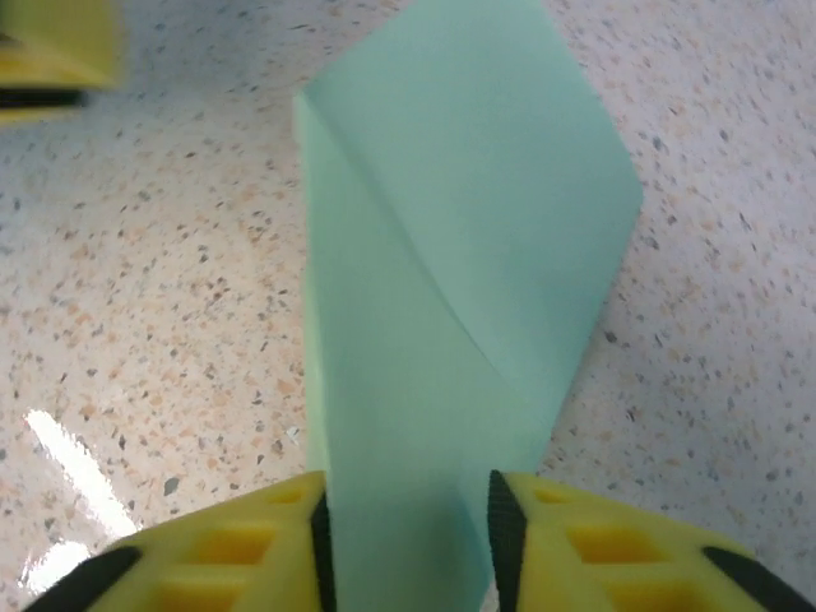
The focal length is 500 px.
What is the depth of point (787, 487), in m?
0.150
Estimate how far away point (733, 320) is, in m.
0.162
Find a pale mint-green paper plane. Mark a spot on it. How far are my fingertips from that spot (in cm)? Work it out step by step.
Where the fingertips would meet: pixel (417, 496), depth ~ 9.3 cm
Pale mint-green paper plane: pixel (472, 181), depth ~ 16.5 cm
Ahead = object depth - fingertip depth = 16.5 - 9.3 = 7.2 cm
Right of the fingertips ~ 1.9 cm
Down from the fingertips ~ -7.7 cm
Distance = sqrt(ahead**2 + right**2 + down**2) = sqrt(7.2**2 + 1.9**2 + (-7.7)**2) = 10.7 cm
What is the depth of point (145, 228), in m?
0.156
